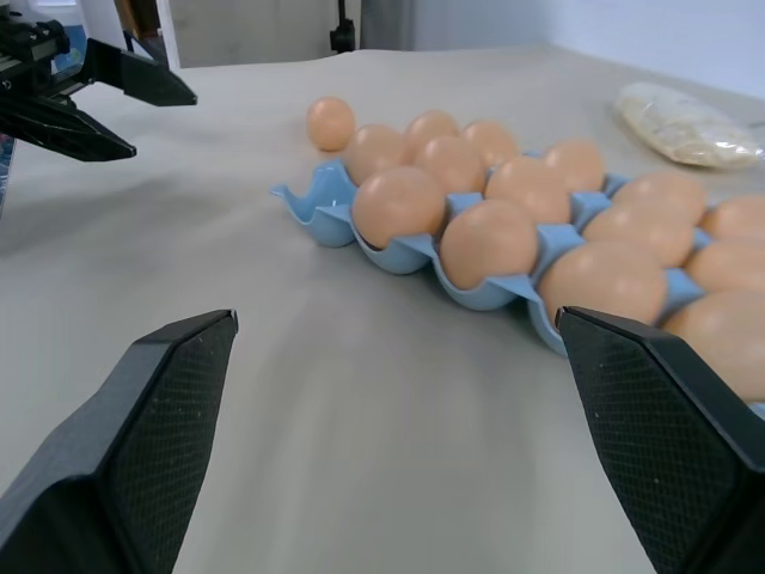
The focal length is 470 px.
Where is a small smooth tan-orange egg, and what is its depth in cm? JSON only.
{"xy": [490, 239], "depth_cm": 20.5}
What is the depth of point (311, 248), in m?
0.29
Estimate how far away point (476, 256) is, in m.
0.21
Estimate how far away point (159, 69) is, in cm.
30.8
